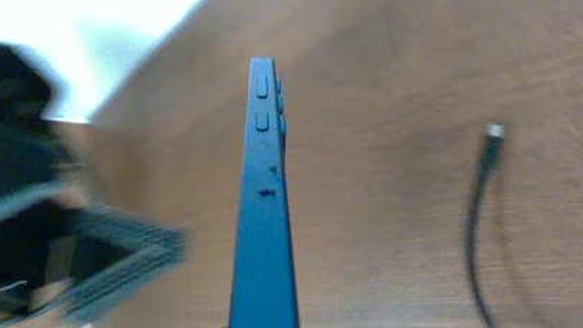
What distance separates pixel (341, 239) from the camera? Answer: 14.8 inches.
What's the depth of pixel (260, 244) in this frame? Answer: 3.5 inches.
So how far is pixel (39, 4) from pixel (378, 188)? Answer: 19.0 inches.
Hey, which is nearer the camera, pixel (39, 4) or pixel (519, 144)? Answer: Pixel (519, 144).
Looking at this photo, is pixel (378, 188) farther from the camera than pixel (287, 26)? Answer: Nope.
